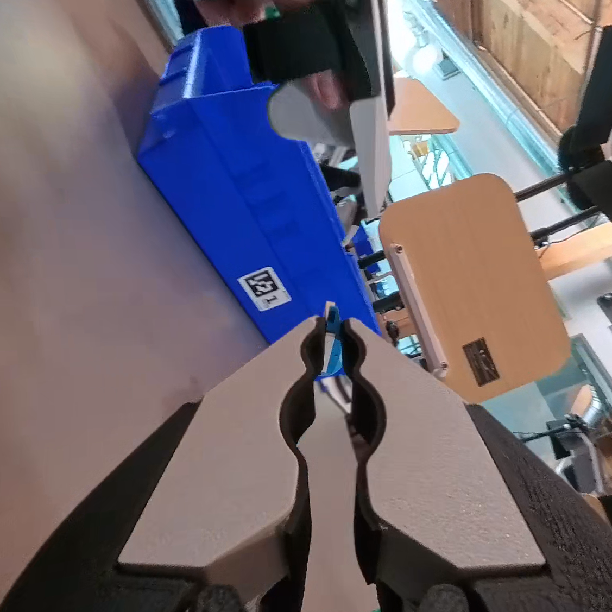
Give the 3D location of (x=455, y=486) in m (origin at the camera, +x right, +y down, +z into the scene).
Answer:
(0.027, 0.032, 0.071)

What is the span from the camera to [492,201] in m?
0.713

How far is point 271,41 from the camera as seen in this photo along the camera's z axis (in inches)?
8.33

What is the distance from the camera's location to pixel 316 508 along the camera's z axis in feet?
1.185

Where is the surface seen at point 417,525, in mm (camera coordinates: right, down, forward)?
(18, 35, 65)

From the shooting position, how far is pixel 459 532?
0.207ft

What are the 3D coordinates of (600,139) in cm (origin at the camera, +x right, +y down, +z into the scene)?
(58.8, -32.3, 87.2)

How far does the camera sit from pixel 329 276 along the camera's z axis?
0.367 meters

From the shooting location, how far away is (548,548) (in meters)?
0.060

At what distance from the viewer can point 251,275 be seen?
0.369m

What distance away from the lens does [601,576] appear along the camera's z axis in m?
0.055

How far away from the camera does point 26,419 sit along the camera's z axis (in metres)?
0.142
